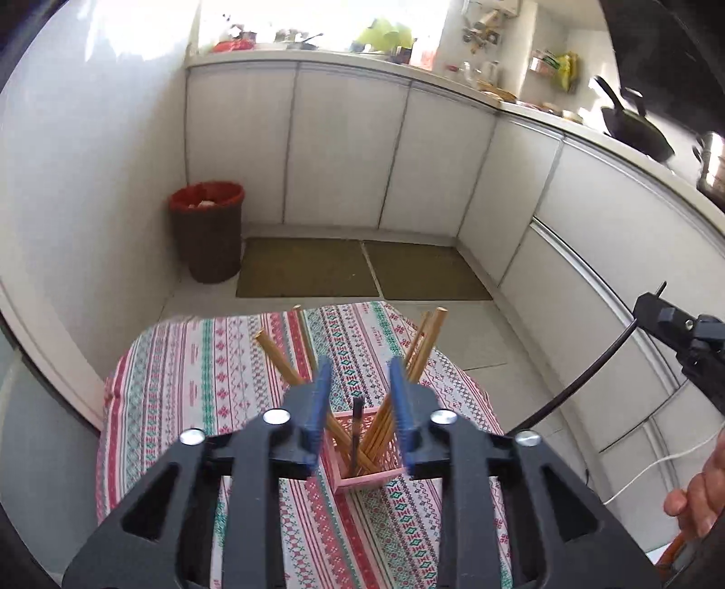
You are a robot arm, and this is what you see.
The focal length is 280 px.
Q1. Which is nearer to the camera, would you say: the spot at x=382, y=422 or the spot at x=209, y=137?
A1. the spot at x=382, y=422

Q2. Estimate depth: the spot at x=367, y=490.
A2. 29.0 cm

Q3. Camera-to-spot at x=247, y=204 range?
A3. 100.3 cm

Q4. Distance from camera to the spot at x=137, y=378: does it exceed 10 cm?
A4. yes

